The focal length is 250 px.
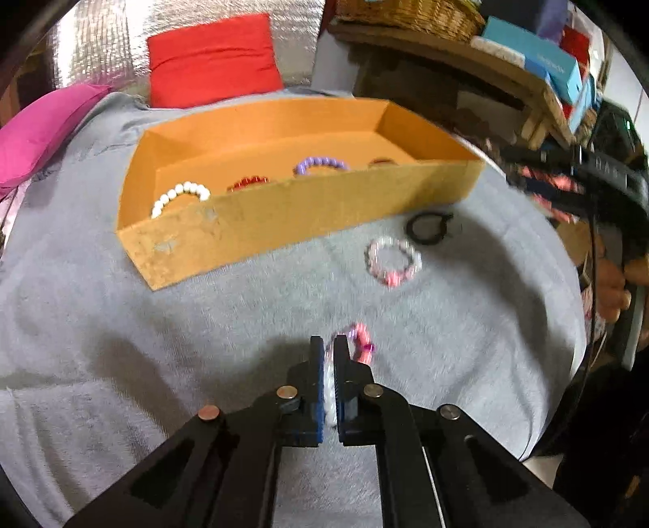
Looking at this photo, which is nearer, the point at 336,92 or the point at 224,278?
the point at 224,278

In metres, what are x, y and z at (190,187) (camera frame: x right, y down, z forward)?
(-0.132, -0.089, 0.207)

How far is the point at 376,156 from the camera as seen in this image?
299 mm

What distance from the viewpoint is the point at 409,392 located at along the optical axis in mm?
138

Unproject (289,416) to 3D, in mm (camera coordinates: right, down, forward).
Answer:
(-11, 43, 69)

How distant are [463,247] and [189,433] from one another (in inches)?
10.16

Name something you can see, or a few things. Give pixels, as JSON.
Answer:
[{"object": "black band", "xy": [426, 229]}]

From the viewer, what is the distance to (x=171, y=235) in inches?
5.09

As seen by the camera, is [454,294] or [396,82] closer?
[454,294]

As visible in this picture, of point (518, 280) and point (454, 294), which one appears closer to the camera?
point (454, 294)

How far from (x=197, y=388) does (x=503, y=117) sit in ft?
3.128

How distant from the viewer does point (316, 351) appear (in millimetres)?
100

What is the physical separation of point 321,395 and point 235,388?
0.079 m

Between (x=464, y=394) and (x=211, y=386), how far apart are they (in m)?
0.166

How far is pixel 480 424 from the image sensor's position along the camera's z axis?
126 millimetres

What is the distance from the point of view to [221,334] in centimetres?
14.8

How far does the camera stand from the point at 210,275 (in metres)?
0.171

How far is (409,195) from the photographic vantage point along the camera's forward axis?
21.4 cm
